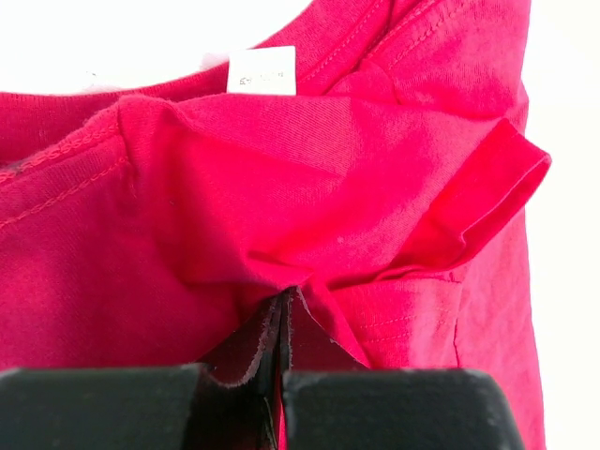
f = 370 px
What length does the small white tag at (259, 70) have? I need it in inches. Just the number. 0.8
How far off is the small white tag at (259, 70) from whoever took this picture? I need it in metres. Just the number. 0.116
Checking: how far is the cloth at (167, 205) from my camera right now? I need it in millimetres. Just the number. 112
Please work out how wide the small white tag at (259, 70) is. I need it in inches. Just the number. 0.6
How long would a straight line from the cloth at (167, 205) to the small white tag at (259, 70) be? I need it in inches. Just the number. 2.0
